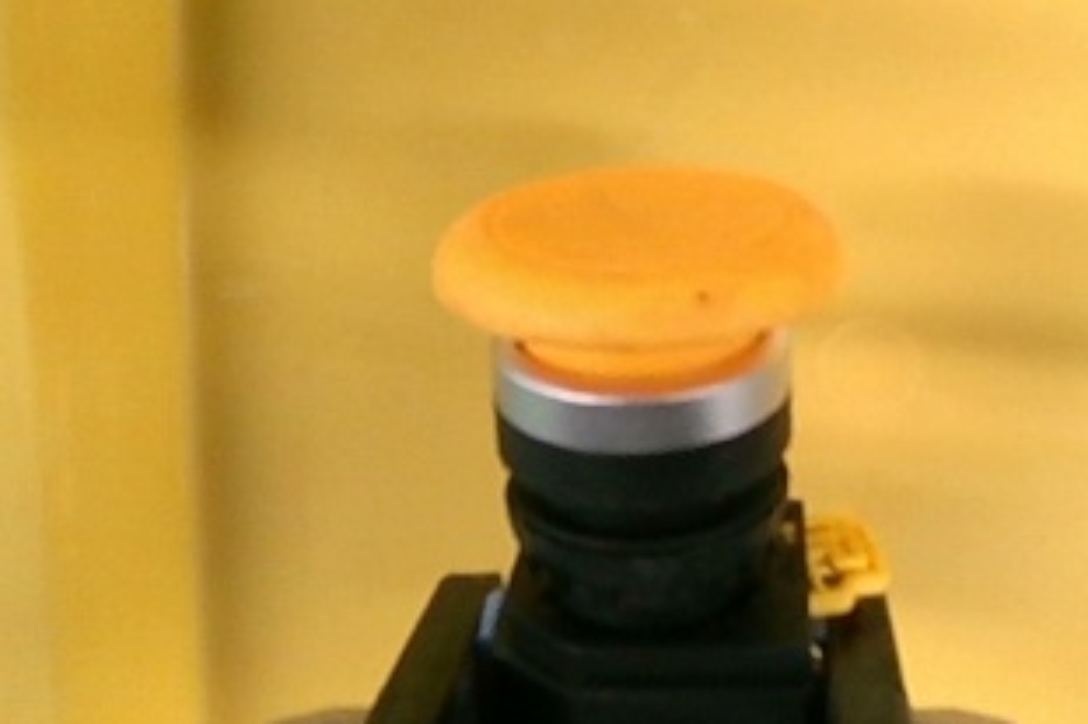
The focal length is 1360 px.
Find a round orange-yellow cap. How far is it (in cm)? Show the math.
Pixel: (645, 278)
Endpoints: (435, 279), (837, 279)
Apparent size = 837 − 435 = 402 px
Actual size ≈ 4.0 cm
Depth = focal length × actual size ÷ apparent size = 1360 × 4.0 ÷ 402 = 13.5 cm
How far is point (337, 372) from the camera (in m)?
0.219
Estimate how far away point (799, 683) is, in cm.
13.2
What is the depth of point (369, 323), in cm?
21.5
